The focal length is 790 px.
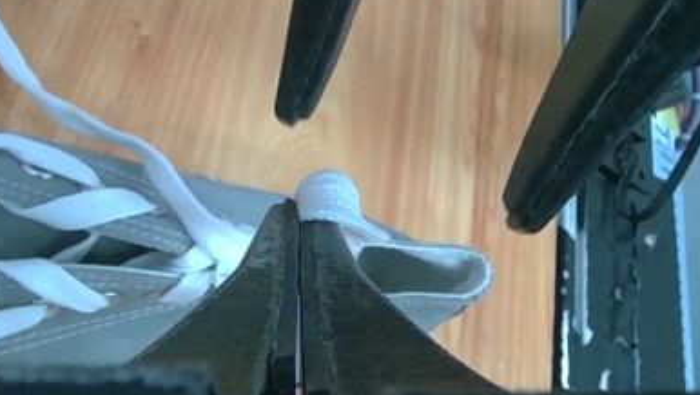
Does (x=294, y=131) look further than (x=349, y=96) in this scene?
No

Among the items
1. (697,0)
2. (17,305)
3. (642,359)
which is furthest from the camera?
(642,359)

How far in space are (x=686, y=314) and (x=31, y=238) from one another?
0.439 metres

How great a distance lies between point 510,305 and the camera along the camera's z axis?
1.348ft

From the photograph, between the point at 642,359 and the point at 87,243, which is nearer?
the point at 87,243

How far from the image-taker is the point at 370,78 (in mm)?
381

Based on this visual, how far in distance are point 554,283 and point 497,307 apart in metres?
0.054

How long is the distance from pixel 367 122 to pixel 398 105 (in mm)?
25

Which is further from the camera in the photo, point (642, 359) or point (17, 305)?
point (642, 359)

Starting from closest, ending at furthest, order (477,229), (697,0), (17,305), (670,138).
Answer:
(697,0), (17,305), (477,229), (670,138)

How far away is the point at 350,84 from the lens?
0.371m

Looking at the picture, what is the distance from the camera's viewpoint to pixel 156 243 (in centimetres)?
21.2

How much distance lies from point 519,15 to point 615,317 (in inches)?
7.43

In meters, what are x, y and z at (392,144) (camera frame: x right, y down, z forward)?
(0.020, -0.026, 0.380)

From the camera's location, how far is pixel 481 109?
43.4 cm

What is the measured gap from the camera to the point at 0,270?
0.643ft

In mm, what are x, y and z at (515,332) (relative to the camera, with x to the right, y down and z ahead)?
(83, 67, 409)

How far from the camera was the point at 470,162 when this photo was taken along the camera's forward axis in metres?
0.417

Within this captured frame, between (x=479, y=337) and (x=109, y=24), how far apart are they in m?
0.226

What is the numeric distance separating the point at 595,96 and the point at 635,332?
0.398m

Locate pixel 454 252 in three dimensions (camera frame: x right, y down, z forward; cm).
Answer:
(3.6, 1.9, 27.8)

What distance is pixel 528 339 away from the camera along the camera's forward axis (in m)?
0.415

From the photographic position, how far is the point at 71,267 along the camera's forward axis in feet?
0.672
